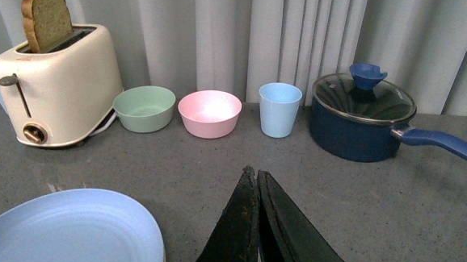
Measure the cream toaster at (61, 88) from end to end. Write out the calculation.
Real span ≈ 20.9 cm
Endpoints: (6, 108), (118, 68)
Apparent span = √((118 − 6)² + (108 − 68)²) = 119 px
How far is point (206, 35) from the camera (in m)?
0.616
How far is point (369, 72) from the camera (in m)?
0.521
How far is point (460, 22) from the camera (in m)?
0.547
